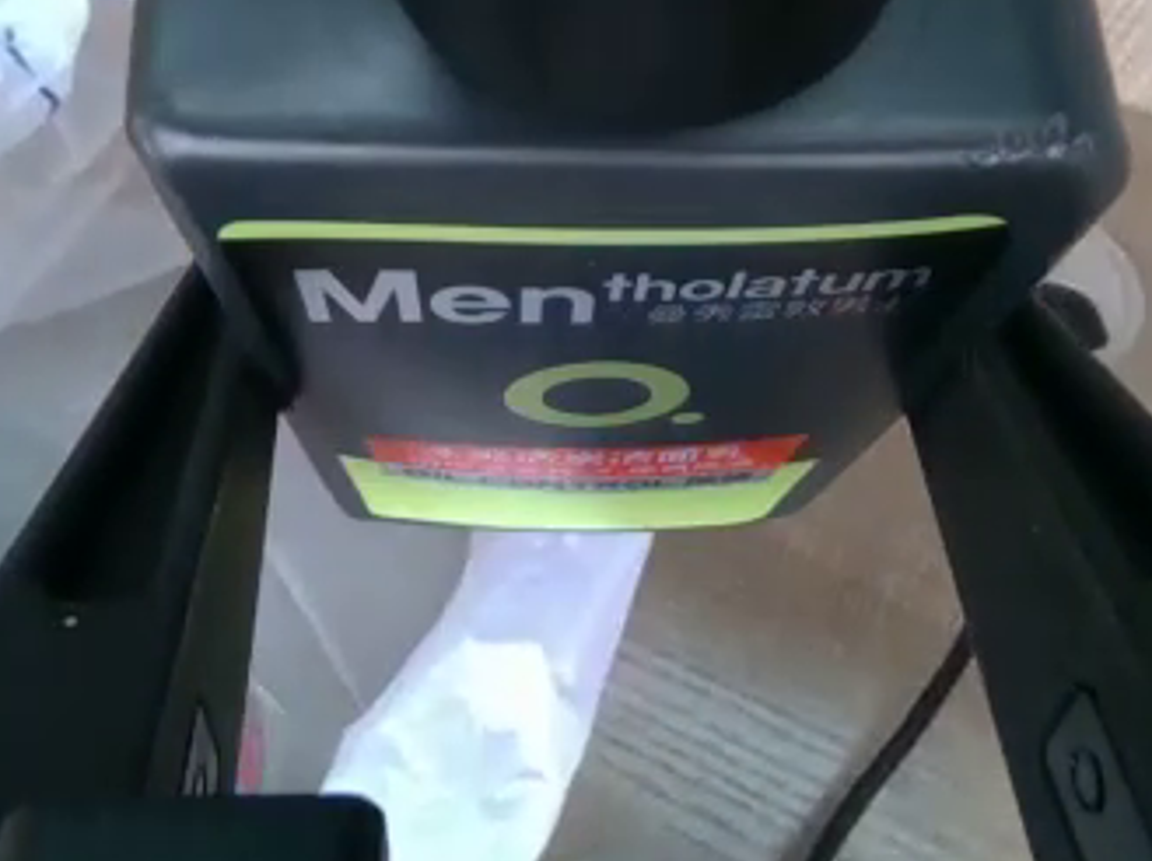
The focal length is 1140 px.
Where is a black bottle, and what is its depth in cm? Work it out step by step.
Location: (621, 103)
Edge pixels: (134, 103), (1115, 103)
Size in pixels = 1115 - 134 = 981 px
True size ~ 6.3 cm
Distance = focal length * true size / size in pixels = 1140 * 6.3 / 981 = 7.3 cm
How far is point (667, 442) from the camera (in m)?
0.117
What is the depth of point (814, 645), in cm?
25.9
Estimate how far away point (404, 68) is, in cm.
7.3
